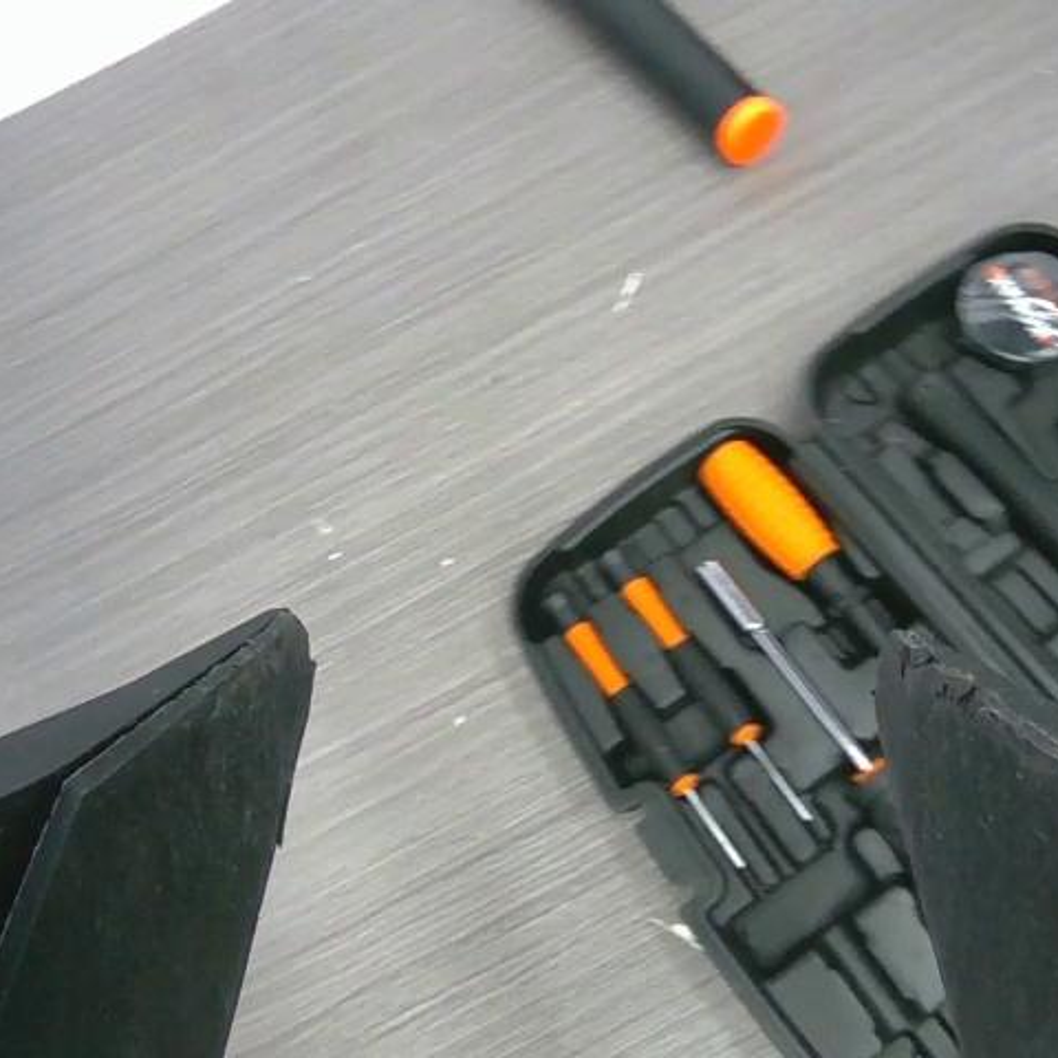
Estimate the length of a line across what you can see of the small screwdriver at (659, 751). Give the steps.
Physical size ≈ 12.9 cm
Edge pixels: (553, 593), (738, 870)
Size in the image = sqrt((738 - 553)^2 + (870 - 593)^2) = 333 px
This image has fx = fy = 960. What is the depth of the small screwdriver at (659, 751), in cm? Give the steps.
Distance from the camera = focal length * physical size / size in the image = 960 * 12.9 / 333 = 37.2 cm
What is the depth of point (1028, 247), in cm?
41.0
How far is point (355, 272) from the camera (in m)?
0.502
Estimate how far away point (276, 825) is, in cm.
13.4
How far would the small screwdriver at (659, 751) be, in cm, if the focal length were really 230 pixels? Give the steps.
Distance from the camera = focal length * physical size / size in the image = 230 * 12.9 / 333 = 8.9 cm
